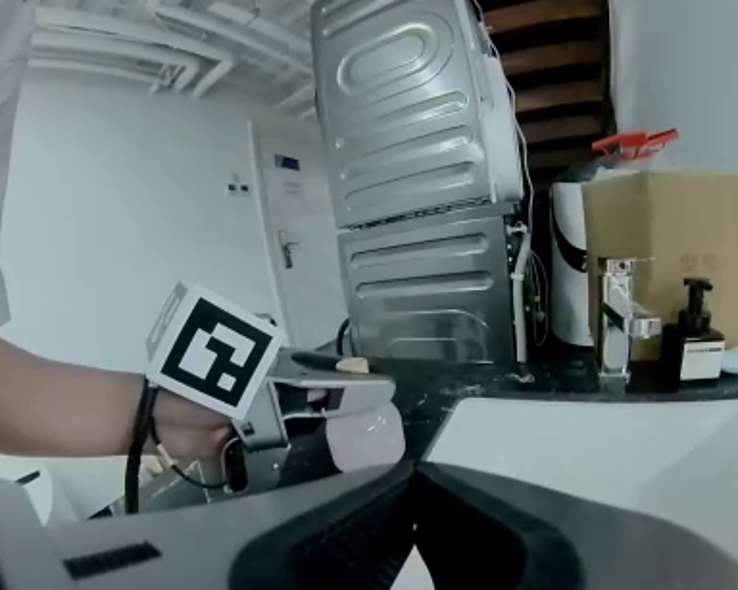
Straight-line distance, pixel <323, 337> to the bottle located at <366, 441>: 266 centimetres.
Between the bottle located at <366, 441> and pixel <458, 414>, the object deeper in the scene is pixel <458, 414>.
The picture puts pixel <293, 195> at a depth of 264 centimetres.
